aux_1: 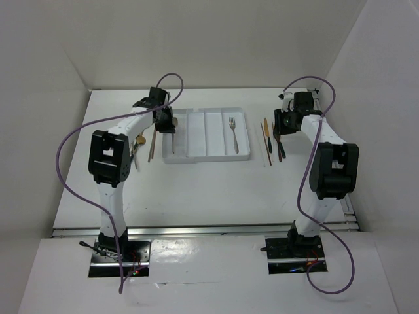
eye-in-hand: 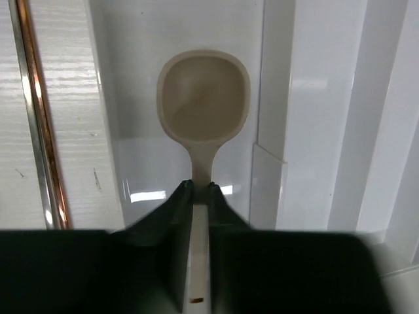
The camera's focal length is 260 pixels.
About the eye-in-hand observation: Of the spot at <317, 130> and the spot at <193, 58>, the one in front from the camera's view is the spot at <193, 58>.
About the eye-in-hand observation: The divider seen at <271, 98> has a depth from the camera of 170 millimetres.
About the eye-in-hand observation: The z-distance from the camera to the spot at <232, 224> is 86 millimetres.
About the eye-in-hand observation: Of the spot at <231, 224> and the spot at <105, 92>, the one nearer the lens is the spot at <231, 224>.
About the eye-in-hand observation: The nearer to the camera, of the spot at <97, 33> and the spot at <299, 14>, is the spot at <97, 33>.
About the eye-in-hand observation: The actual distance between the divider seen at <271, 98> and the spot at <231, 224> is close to 110 millimetres.
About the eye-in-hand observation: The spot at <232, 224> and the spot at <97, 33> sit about 133 millimetres from each other.
